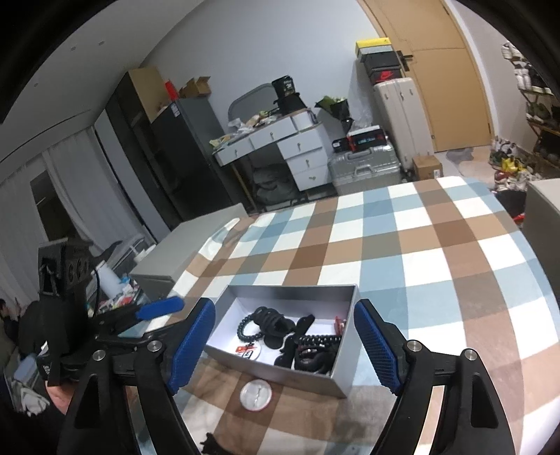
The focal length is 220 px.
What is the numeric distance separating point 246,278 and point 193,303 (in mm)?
133

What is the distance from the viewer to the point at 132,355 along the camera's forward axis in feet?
0.210

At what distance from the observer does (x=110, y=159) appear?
87.55 inches

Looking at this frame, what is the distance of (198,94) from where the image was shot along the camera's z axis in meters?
1.739

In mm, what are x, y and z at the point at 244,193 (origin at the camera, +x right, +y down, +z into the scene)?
(-428, -519, 2186)

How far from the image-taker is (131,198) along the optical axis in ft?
8.470

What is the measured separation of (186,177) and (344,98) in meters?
1.738

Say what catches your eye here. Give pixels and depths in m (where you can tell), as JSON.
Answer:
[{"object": "black coiled band", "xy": [250, 327]}, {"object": "round white badge", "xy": [255, 394], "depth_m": 0.198}, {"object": "red-and-white badge", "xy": [246, 351], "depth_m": 0.255}, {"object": "silver box", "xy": [290, 291], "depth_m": 0.244}]

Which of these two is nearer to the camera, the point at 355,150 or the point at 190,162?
the point at 355,150

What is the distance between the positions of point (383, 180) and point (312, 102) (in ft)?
3.510

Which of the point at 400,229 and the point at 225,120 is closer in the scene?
the point at 400,229

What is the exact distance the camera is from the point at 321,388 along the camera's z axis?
158 millimetres

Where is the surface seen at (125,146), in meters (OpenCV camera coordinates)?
(-2.131, -1.290, 2.078)

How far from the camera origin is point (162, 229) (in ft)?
9.106

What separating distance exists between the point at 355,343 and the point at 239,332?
171mm

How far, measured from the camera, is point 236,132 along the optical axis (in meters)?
1.700

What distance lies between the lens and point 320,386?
0.506 ft

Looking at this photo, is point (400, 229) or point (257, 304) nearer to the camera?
point (257, 304)
